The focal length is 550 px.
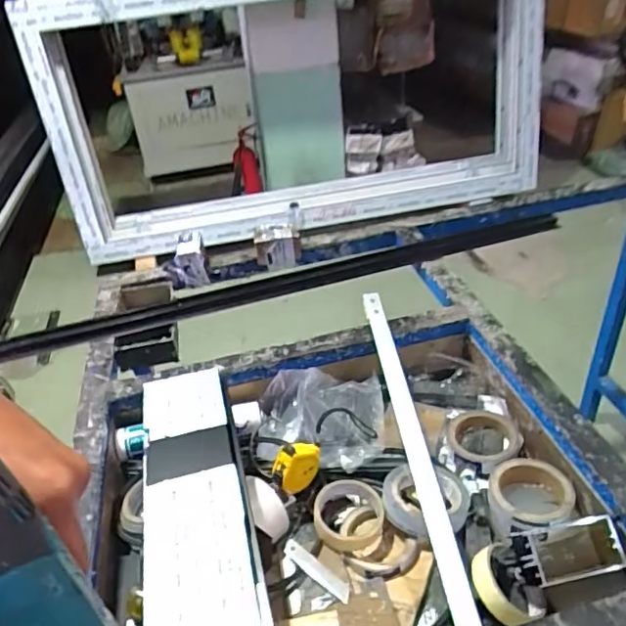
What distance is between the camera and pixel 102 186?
2505 mm

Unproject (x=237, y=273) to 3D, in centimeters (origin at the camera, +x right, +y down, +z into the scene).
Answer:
(-15.4, -8.0, 112.5)

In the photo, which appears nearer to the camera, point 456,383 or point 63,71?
point 456,383

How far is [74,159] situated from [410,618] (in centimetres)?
233.3

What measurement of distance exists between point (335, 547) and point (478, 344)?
1.308 feet

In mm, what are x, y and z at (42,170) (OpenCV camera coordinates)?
(-1255, -660, 2569)

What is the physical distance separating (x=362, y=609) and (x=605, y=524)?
0.29m

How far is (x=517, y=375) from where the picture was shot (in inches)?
31.51

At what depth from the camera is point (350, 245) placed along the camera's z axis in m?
1.18

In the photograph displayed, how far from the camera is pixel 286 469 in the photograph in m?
0.72

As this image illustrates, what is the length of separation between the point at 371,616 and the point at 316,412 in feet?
0.97

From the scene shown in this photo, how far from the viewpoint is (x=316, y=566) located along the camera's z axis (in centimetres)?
65.1

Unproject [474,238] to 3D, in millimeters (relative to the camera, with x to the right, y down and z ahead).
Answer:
(327, -151, 1119)

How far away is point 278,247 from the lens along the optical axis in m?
1.07

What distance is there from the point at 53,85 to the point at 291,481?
2.05 metres

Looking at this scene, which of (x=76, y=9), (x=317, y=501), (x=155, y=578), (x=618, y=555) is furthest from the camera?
(x=76, y=9)

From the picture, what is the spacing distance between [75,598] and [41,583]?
23 millimetres

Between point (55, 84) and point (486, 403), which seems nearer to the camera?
point (486, 403)

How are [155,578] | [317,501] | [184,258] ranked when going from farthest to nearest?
1. [184,258]
2. [317,501]
3. [155,578]

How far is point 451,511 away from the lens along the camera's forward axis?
0.69 meters

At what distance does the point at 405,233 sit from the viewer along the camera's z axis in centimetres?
119.7

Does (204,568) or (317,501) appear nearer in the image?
(204,568)

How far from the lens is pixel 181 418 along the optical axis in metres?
0.69
